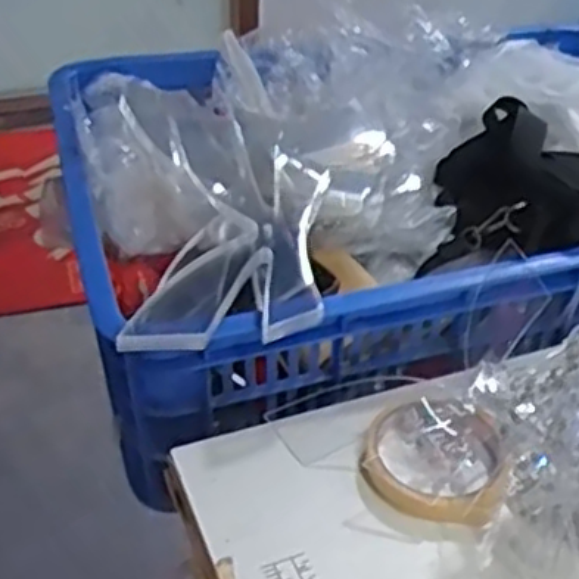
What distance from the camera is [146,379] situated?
578 mm

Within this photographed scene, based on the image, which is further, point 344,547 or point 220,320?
point 220,320

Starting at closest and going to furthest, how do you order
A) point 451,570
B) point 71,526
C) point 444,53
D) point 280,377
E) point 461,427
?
point 451,570 < point 461,427 < point 280,377 < point 444,53 < point 71,526

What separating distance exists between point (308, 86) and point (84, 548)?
0.887 metres

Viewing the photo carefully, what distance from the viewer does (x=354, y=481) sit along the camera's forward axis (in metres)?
0.535

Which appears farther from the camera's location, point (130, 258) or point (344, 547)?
point (130, 258)

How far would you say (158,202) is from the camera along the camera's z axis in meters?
0.672

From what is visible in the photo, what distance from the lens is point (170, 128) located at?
66.5cm

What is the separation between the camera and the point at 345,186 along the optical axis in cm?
69.2

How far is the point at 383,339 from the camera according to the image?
64.0cm

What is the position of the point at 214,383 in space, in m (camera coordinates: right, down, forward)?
(-0.050, 0.064, 0.606)

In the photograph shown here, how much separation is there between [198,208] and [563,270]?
273 millimetres

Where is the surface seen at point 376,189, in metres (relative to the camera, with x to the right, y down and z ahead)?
(0.068, -0.078, 0.686)

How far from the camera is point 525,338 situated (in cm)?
66.9

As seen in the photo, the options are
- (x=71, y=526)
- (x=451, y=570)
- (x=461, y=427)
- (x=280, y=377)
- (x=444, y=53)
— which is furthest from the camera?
(x=71, y=526)

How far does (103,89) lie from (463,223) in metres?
0.349

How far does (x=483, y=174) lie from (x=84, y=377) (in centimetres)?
110.9

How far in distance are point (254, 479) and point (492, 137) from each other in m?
0.349

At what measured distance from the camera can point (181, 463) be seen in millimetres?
543

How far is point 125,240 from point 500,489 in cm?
33.1

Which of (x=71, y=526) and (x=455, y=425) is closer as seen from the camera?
(x=455, y=425)

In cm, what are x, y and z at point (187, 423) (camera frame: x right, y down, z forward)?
(-6.9, 9.1, 61.4)

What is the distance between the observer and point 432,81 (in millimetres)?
772
